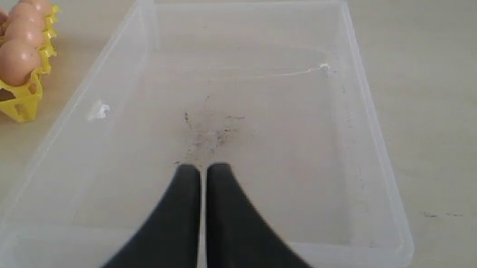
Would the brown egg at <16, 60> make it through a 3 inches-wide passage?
yes
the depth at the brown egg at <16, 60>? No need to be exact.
about 47 centimeters
